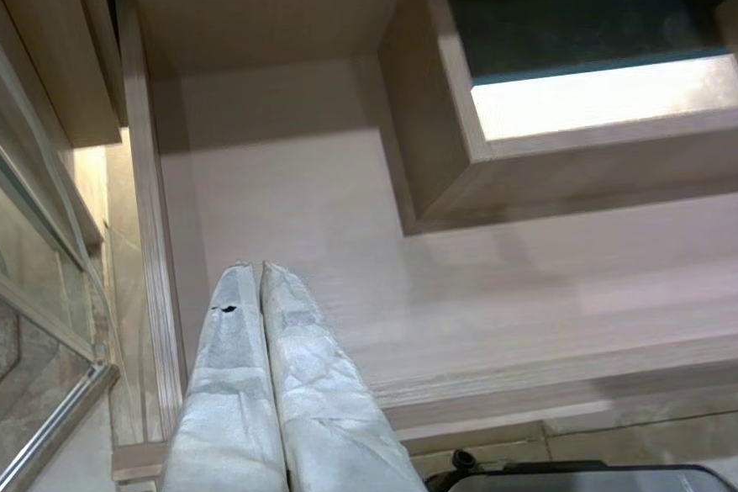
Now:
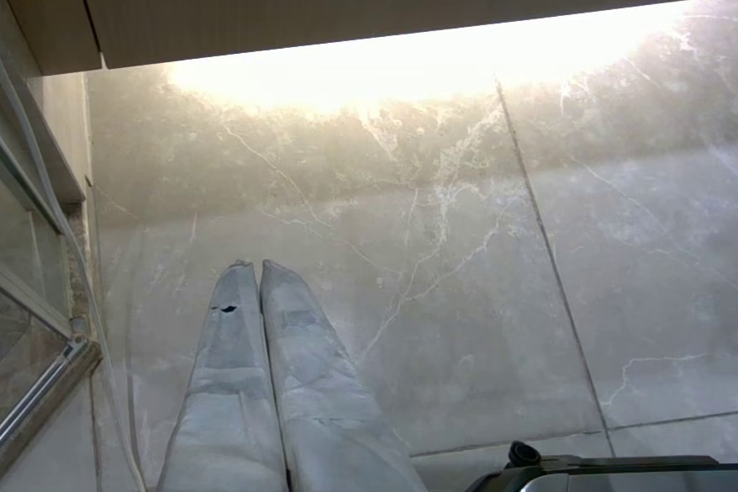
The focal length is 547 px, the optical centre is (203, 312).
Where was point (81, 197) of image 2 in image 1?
[100, 239]
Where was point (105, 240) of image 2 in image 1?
[120, 274]
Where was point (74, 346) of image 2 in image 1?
[96, 368]
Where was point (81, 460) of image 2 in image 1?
[102, 464]
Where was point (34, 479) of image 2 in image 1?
[62, 481]
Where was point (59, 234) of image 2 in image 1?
[82, 271]
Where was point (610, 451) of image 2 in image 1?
[548, 455]
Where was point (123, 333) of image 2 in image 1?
[136, 355]
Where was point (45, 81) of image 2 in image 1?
[75, 152]
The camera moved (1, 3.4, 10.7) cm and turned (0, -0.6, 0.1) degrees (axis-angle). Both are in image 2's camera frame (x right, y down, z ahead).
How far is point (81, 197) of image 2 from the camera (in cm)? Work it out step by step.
Same point in image 1: (100, 239)
Lens distortion: small
Without the rotation = (100, 239) rotated by (0, 0.6, -0.1) degrees = (106, 239)
Disparity in y = 239 - 197 = 42 px
Pixels from centre = 239 - 312 = -73 px
Depth = (focal length · move down - pixels from centre · move ahead) / disparity = (547 · 3.4 - (-73) · 10.7) / 42 = (1859.8 - (-781.1)) / 42 = 2640.9 / 42 = 62.9 cm
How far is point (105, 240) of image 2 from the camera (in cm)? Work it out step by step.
Same point in image 1: (120, 274)
Lens distortion: small
Without the rotation = (120, 274) rotated by (0, 0.6, -0.1) degrees = (126, 274)
Disparity in y = 274 - 240 = 34 px
Pixels from centre = 274 - 312 = -38 px
Depth = (focal length · move down - pixels from centre · move ahead) / disparity = (547 · 3.4 - (-38) · 10.7) / 34 = (1859.8 - (-406.6)) / 34 = 2266.4 / 34 = 66.7 cm
